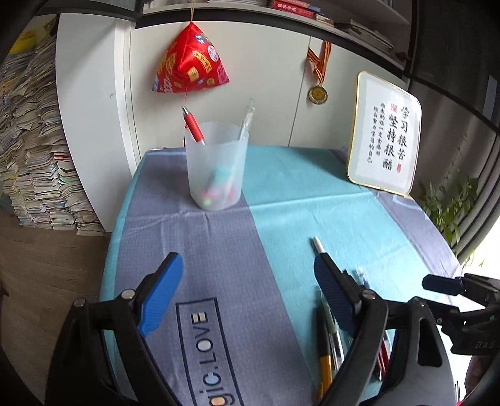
[INFO] red hanging ornament position in the image: <191, 62>
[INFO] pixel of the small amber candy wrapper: Small amber candy wrapper not found
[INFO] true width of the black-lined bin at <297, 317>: Not in frame
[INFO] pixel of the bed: No bed in view
[INFO] pixel of the pens: <325, 344>
